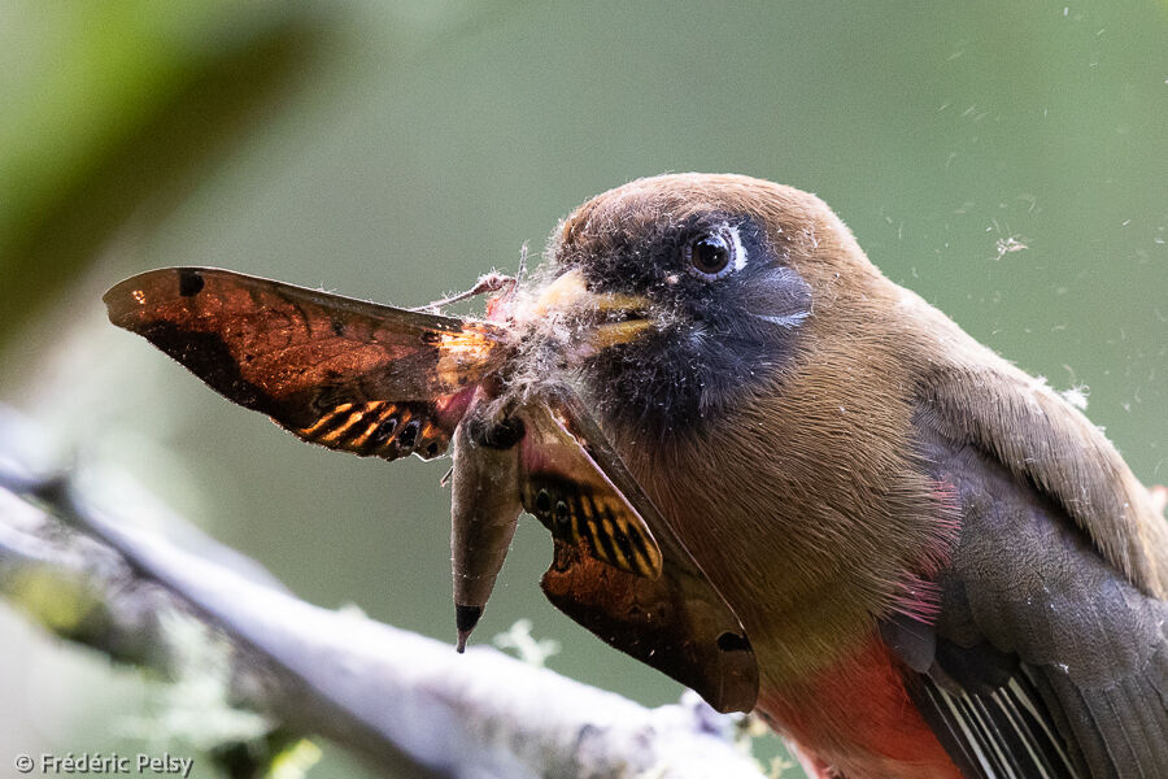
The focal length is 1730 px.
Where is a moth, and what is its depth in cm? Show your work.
Position in the image: (483, 434)
Edges: (146, 273), (753, 652)
Size in pixels = √((753 − 146)² + (652 − 273)²) = 716 px
True size ≈ 9.2 cm
Depth = focal length × true size / size in pixels = 1730 × 9.2 / 716 = 22.2 cm
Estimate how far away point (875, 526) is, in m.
0.264
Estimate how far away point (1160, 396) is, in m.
0.294
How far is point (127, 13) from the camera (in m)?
0.267
